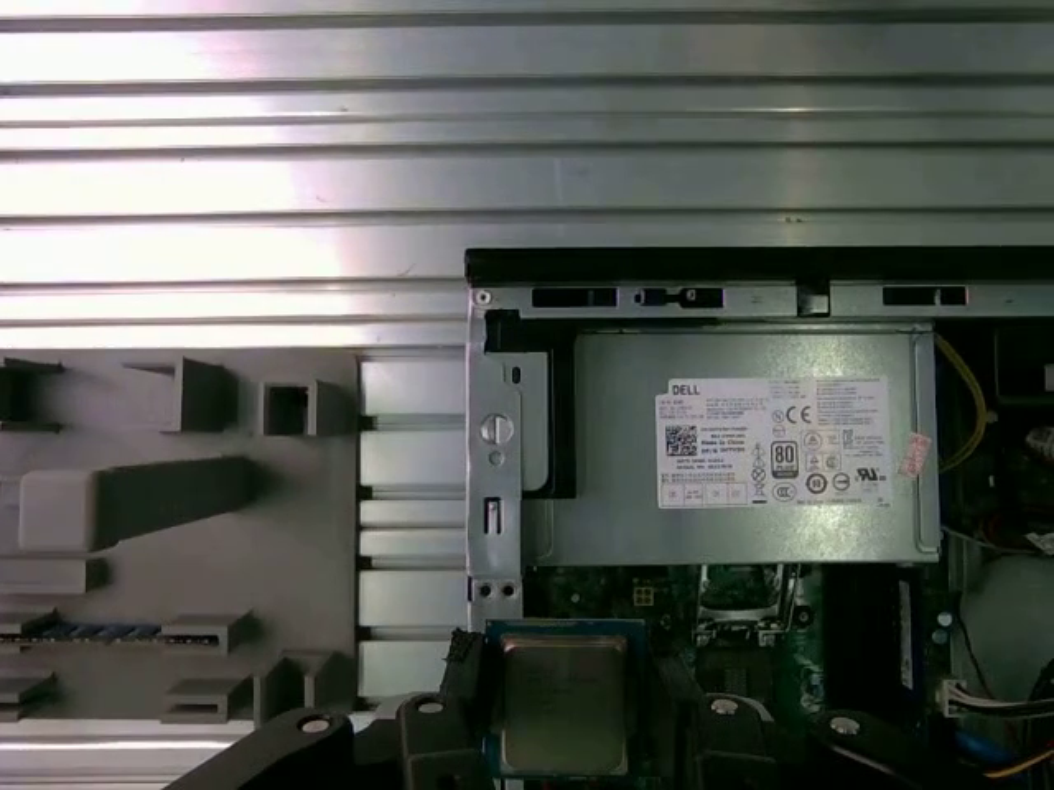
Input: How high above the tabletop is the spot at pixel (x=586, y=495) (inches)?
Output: 6.1in.
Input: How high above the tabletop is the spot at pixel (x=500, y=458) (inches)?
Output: 6.7in.
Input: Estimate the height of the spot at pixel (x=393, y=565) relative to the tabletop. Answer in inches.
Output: 0.0in.
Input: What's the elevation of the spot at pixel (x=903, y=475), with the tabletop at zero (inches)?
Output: 6.1in.
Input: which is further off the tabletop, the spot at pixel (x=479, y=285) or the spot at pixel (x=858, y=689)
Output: The spot at pixel (x=479, y=285).
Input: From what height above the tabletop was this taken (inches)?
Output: 14.7in.
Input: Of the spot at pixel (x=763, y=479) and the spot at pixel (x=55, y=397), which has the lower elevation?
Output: The spot at pixel (x=55, y=397).
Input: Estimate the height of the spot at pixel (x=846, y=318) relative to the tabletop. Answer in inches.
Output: 6.4in.
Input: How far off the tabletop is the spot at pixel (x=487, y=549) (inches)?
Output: 6.7in.
